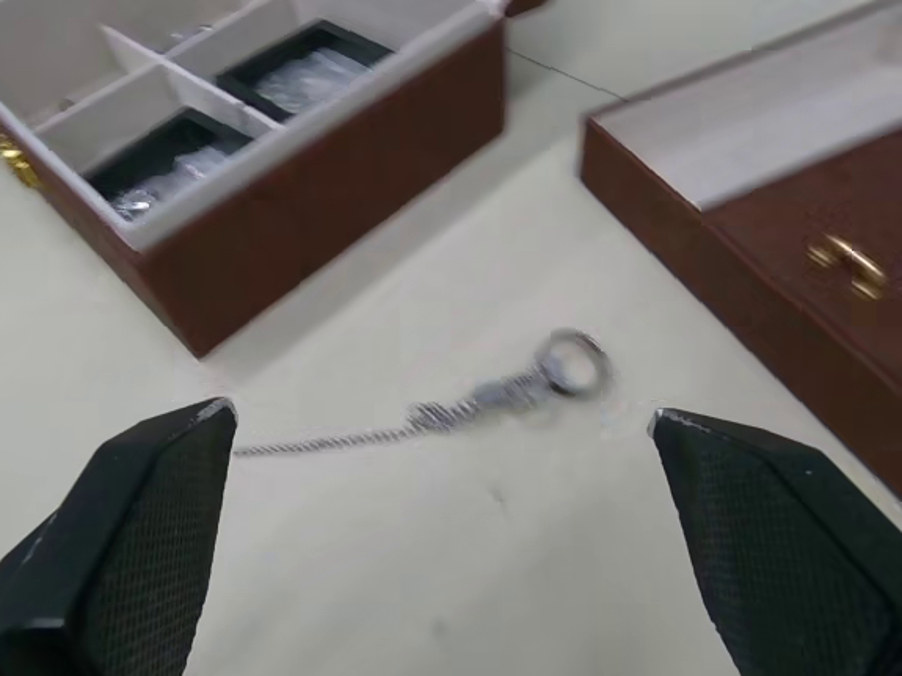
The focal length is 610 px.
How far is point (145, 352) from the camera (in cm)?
23.0
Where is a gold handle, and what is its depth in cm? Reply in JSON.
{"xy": [868, 283], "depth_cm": 16.7}
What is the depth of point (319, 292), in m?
0.23
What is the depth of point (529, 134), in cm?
27.0
